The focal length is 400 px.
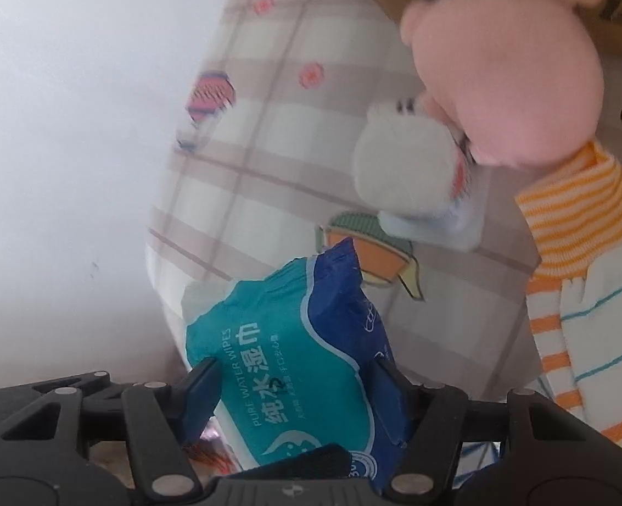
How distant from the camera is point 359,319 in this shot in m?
0.143

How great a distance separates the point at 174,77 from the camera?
62.8 cm

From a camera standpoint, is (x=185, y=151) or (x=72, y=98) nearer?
(x=185, y=151)

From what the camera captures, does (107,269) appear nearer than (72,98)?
No

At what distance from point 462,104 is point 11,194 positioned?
0.600 metres

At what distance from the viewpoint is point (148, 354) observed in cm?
81.9

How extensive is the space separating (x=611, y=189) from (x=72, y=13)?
0.655 m

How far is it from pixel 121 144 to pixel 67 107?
113 mm

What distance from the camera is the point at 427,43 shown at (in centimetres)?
17.3

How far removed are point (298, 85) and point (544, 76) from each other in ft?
0.607

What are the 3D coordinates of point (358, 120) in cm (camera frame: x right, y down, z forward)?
(3.1, -8.5, 25.7)

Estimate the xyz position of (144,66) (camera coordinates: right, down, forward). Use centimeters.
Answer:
(-26.1, -30.1, 57.7)

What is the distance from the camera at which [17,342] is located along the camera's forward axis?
22.50 inches

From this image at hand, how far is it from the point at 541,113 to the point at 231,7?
1.001 ft

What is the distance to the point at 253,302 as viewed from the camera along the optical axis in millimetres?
152

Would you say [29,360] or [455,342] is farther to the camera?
[29,360]

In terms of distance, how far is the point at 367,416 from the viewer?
0.132 m

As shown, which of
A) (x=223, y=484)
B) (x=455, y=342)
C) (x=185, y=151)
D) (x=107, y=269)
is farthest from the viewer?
(x=107, y=269)

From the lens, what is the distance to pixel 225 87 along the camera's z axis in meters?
0.325

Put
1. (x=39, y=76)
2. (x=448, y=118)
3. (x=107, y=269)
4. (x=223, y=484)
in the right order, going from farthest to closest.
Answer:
(x=107, y=269) → (x=39, y=76) → (x=448, y=118) → (x=223, y=484)

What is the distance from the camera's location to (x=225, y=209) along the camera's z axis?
310 millimetres

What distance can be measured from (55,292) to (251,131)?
51.2cm

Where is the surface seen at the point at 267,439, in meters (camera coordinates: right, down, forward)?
(-0.015, 0.067, 0.139)
